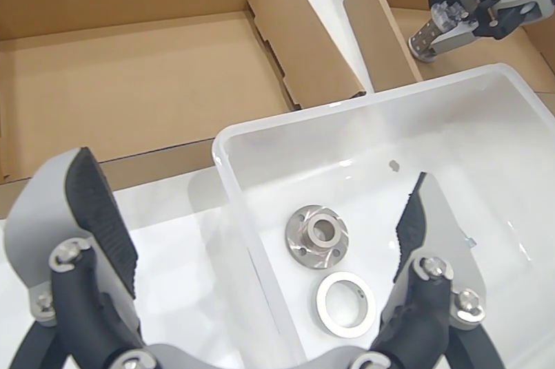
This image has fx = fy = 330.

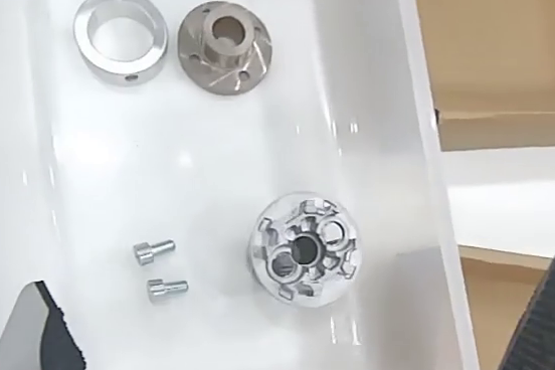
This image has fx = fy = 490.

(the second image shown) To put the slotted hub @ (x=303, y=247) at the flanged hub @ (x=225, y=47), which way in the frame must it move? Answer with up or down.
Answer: Up.
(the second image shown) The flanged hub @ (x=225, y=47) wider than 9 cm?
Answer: No.
